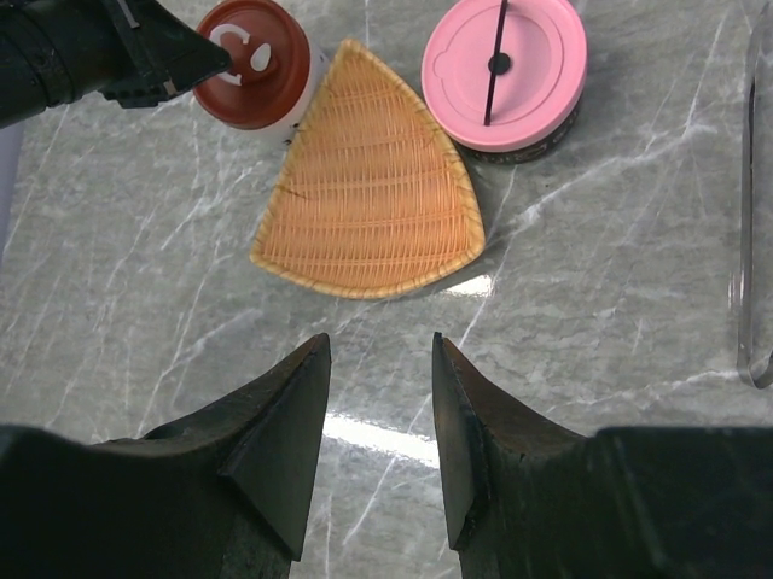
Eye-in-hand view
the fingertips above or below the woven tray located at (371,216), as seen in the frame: below
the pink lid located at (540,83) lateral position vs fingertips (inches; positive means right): +4.3
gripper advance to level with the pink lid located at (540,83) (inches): 10.0
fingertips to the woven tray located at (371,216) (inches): 12.8
